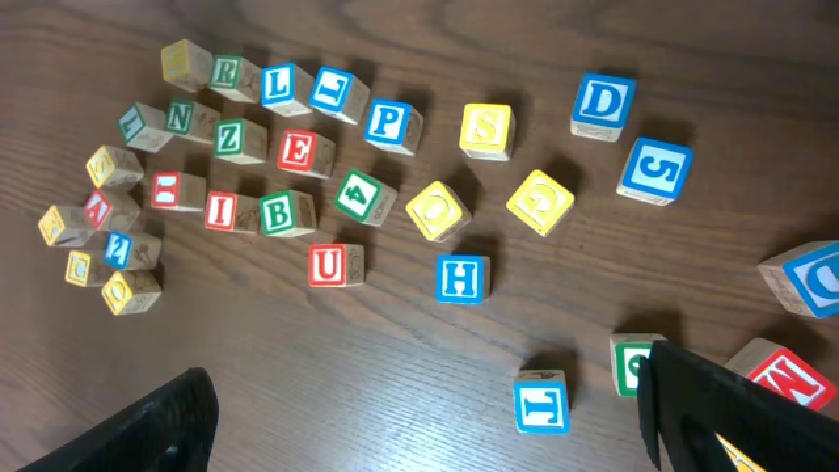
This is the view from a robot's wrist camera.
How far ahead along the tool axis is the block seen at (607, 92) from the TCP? Approximately 7.5 in.
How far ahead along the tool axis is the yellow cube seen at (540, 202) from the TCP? Approximately 6.8 in.
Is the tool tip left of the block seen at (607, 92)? yes
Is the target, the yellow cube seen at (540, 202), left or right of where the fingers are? right
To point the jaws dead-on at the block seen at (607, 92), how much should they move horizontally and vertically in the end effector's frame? Right 4.4 in; up 1.7 in.
